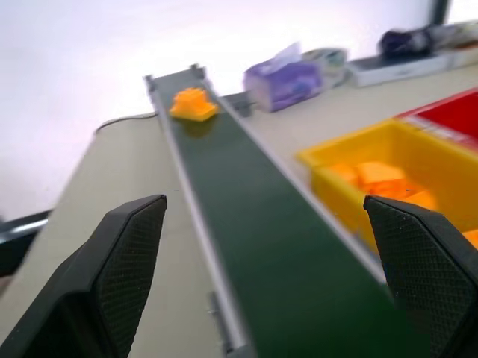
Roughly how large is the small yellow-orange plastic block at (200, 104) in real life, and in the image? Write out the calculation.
Actual size ≈ 6.4 cm
Endpoints: (173, 101), (217, 107)
Size in the image = √((217 − 173)² + (107 − 101)²) = 44 px
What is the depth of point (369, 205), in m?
0.103
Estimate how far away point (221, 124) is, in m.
0.368
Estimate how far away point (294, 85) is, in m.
0.537
